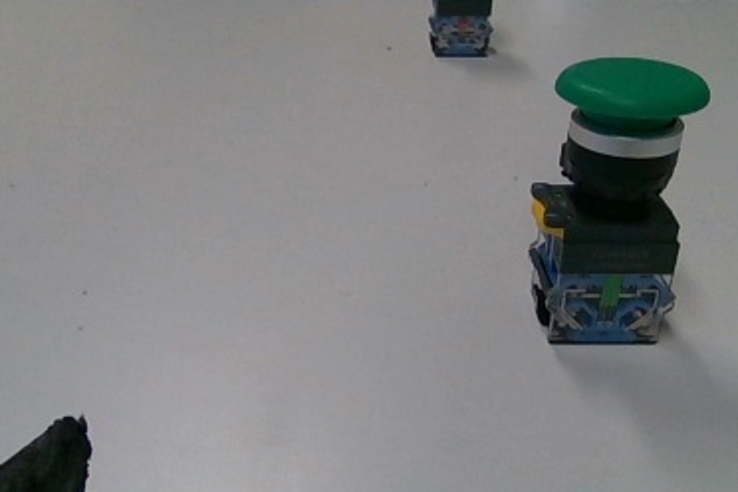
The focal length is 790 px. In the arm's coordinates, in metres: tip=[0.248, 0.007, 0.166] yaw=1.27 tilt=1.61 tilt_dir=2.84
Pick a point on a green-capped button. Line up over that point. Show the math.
Green-capped button: pixel (617, 207)
Where the gripper would land: below the picture
Gap right in the picture ≈ 0.067 m
Gap up in the picture ≈ 0.121 m
Picture right, in the arm's axes = (cos(yaw), sin(yaw)) = (cos(1.27), sin(1.27)) = (0.296, 0.955)
Picture up, in the arm's axes = (-sin(yaw), cos(yaw)) = (-0.955, 0.296)
Move = gap right × picture right + gap up × picture up = 0.067 × (0.296, 0.955) + 0.121 × (-0.955, 0.296) = (-0.096, 0.100) m
Target = tip + move = (0.248, 0.007) + (-0.096, 0.100) = (0.152, 0.107) m
Length of the move = √((-0.096)² + 0.100²) = 0.139 m
Lined up before moving (within 0.02 m)? 0.139 ≥ 0.02, so no
